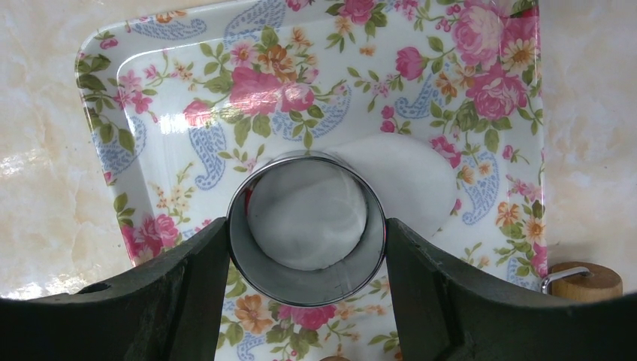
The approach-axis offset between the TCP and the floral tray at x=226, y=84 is 0.061 m.
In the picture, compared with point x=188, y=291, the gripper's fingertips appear higher.
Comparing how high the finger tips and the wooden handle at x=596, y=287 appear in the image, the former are higher.
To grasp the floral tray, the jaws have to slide left.
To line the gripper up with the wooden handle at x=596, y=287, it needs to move 0.145 m to the right.
